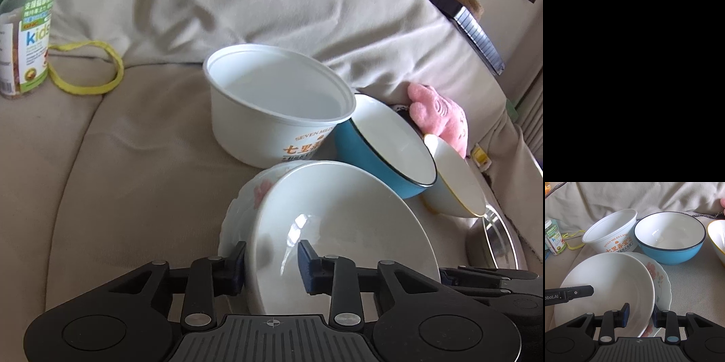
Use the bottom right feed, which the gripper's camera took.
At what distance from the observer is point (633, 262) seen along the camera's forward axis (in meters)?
0.15

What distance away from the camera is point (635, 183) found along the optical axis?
1.044 feet

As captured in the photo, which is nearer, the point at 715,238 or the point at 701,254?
the point at 715,238

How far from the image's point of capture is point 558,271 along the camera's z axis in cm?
35.5

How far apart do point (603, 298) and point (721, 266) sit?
0.799ft

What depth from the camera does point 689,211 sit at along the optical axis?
0.35 m

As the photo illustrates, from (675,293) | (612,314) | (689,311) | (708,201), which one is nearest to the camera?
(612,314)

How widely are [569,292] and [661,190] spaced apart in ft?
1.36

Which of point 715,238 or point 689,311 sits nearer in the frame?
point 689,311

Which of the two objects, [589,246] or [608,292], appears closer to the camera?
[608,292]

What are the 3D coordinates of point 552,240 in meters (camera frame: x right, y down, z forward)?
(-0.340, -0.135, 0.364)

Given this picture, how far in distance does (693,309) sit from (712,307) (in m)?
0.04

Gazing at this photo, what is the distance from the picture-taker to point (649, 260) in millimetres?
170

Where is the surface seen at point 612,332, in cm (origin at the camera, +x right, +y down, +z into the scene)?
(-1.4, 3.7, 6.1)

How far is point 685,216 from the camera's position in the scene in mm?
217

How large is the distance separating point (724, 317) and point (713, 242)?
0.13m

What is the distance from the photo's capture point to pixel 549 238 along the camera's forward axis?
0.35 m

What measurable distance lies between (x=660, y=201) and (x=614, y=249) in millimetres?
282

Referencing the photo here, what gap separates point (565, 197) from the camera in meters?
0.36

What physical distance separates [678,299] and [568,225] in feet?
1.98

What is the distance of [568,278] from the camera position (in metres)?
0.17

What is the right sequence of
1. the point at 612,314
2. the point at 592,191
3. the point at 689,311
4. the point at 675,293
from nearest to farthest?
the point at 612,314
the point at 689,311
the point at 675,293
the point at 592,191

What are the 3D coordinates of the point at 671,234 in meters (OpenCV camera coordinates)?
(0.084, -0.088, 0.245)
